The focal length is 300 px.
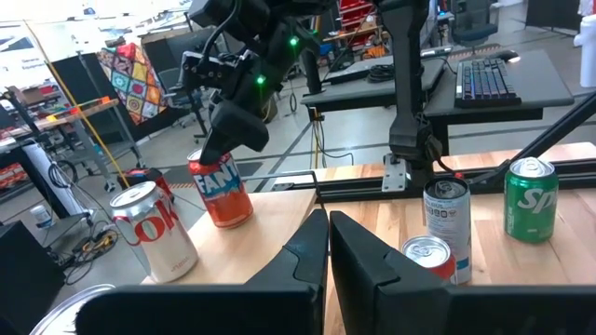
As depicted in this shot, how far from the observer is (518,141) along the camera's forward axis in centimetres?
232.9

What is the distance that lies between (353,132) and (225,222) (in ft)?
9.933

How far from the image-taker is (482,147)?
240.1cm

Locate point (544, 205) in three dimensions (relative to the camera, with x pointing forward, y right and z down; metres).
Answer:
(0.429, 0.351, 0.050)

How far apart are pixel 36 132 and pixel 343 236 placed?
11.068 feet

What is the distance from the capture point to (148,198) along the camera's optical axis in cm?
35.1

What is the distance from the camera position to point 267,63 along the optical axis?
0.352m

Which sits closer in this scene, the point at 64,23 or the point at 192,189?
the point at 192,189

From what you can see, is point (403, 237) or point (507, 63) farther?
point (507, 63)

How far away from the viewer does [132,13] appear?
5000 mm

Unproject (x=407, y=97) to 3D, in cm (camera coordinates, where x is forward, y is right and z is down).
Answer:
(55.5, 19.7, -13.5)

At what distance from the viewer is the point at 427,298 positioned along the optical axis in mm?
40

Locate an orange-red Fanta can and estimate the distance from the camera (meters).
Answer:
(221, 189), 0.435 meters

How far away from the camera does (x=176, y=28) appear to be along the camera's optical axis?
5.018m

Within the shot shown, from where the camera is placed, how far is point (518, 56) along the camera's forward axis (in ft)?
3.727

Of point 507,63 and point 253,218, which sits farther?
point 507,63

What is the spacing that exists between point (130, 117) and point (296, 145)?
3.317m

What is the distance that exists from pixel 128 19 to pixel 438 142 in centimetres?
592.6
